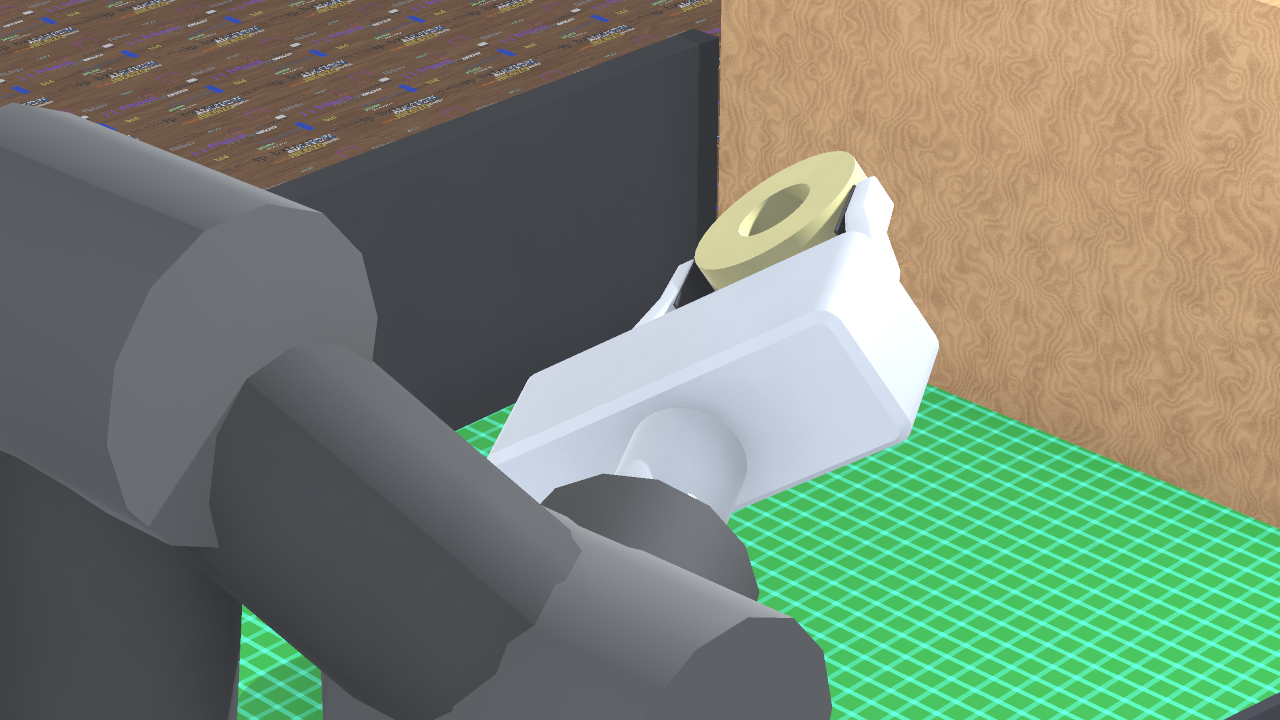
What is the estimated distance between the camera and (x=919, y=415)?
177.1cm

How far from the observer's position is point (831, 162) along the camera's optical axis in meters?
1.24

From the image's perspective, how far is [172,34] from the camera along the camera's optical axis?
4406mm

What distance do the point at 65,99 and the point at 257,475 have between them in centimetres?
333.4

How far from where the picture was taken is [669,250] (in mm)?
1888

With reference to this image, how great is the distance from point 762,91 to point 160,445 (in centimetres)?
93.2

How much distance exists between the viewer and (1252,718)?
1463 mm

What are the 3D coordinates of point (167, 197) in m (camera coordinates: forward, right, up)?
(0.935, -0.135, 0.047)

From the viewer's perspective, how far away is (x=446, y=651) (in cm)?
95.5

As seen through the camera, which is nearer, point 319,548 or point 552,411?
point 319,548

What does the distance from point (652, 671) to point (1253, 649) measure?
2.267 ft

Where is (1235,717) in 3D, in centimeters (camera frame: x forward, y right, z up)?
(146.2, 26.7, -16.0)

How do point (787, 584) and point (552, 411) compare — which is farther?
point (787, 584)

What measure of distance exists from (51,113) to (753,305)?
0.824 ft

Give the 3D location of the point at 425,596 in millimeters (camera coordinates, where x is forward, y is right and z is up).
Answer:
(952, -63, -69)

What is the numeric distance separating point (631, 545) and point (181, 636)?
13.9 centimetres

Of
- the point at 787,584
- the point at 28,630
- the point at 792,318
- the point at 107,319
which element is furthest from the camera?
the point at 787,584

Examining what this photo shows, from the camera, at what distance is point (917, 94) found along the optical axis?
173.9cm

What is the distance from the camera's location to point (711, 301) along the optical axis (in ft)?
3.73

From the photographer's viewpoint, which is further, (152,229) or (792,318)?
(792,318)

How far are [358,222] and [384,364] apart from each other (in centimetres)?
8.9

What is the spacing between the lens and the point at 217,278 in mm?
925

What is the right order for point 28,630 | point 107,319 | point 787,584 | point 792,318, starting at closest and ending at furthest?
point 107,319 → point 28,630 → point 792,318 → point 787,584
